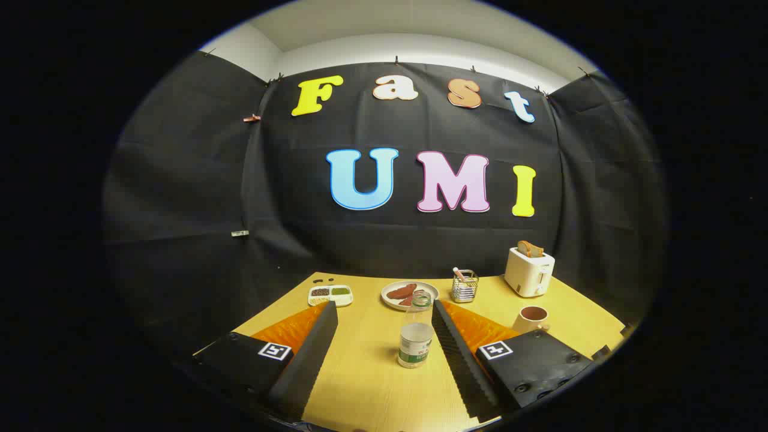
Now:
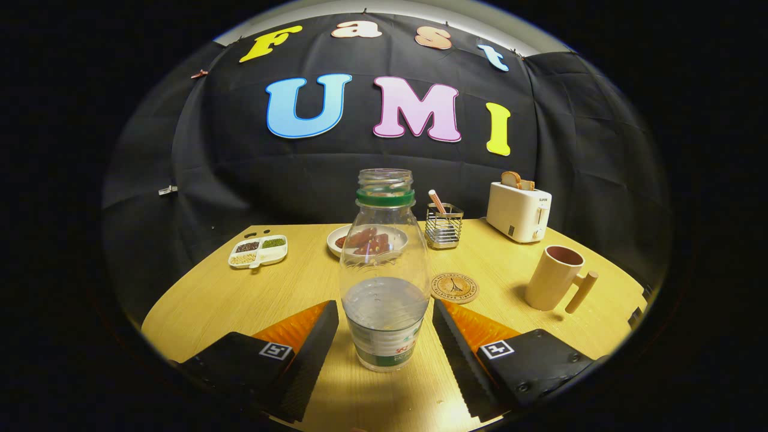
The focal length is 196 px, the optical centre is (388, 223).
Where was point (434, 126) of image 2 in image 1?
[466, 199]
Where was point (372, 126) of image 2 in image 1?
[417, 202]
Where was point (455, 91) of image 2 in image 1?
[485, 160]
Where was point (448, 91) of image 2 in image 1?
[479, 161]
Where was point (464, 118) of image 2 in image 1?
[493, 187]
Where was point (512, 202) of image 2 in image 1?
[521, 267]
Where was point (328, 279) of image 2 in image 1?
[383, 323]
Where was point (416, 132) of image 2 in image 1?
[452, 206]
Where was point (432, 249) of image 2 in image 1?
[455, 302]
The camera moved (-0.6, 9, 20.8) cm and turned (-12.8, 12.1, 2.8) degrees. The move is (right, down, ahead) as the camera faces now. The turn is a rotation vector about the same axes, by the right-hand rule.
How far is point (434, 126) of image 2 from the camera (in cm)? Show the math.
Match in image 1: (466, 199)
Lens distortion: too large to triangulate
Depth ≈ 66.1 cm
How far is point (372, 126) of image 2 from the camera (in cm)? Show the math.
Match in image 1: (417, 202)
Lens distortion: too large to triangulate
Depth ≈ 61.1 cm
